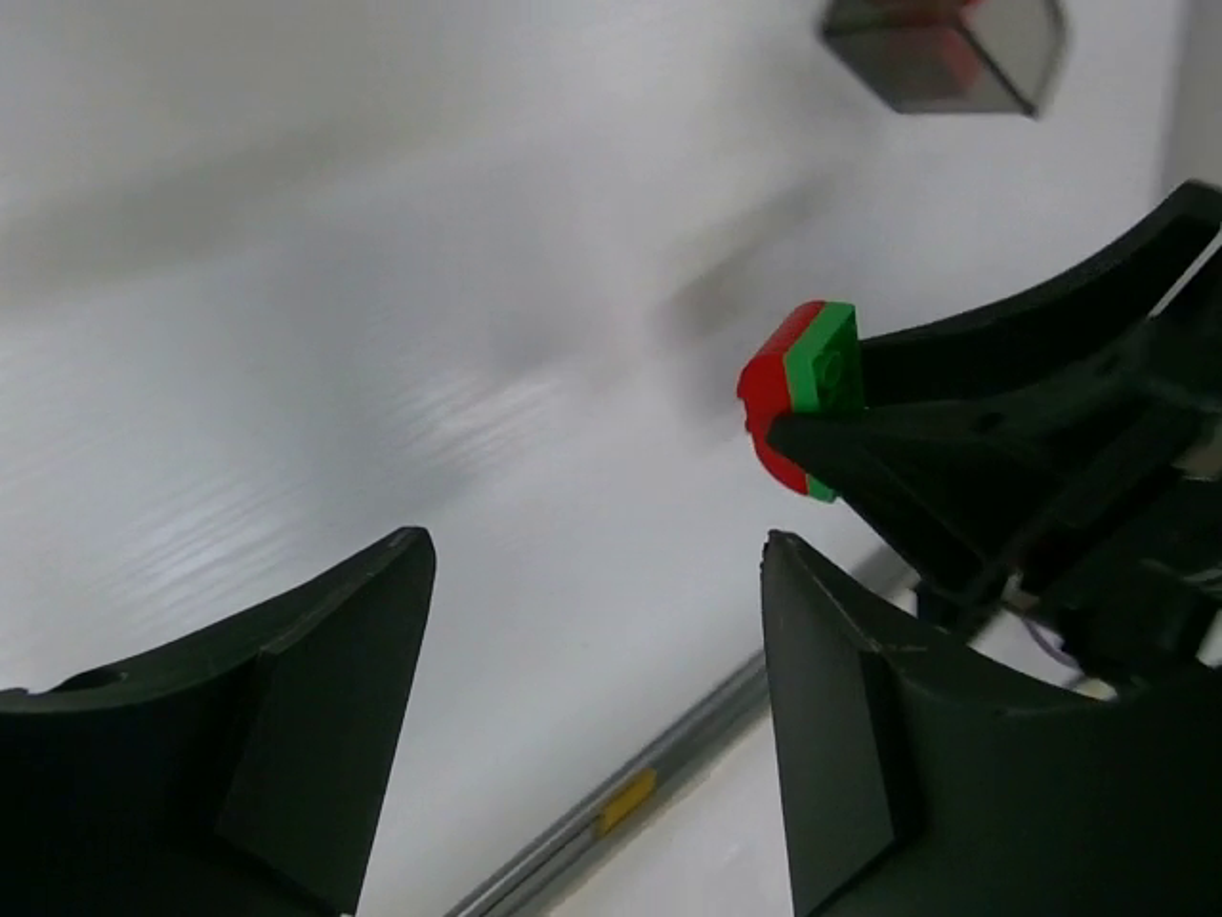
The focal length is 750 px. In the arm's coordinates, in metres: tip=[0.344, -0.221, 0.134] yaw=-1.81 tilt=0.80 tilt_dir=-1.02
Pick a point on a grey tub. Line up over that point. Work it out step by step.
Grey tub: at (1032, 58)
Spot straight below the gripper: (374, 411)
Gap right in the image ≈ 0.260 m
Gap up in the image ≈ 0.120 m
Image right, in the arm's axes = (cos(yaw), sin(yaw)) = (cos(-1.81), sin(-1.81)) = (-0.237, -0.972)
Image up, in the arm's axes = (-sin(yaw), cos(yaw)) = (0.972, -0.237)
Move = gap right × image right + gap up × image up = 0.260 × (-0.237, -0.972) + 0.120 × (0.972, -0.237) = (0.055, -0.281) m
Target = tip + move = (0.344, -0.221) + (0.055, -0.281) = (0.399, -0.502) m
Length of the move = √(0.055² + (-0.281)²) = 0.286 m
Already lined up (within 0.02 m)? 0.286 ≥ 0.02, so no
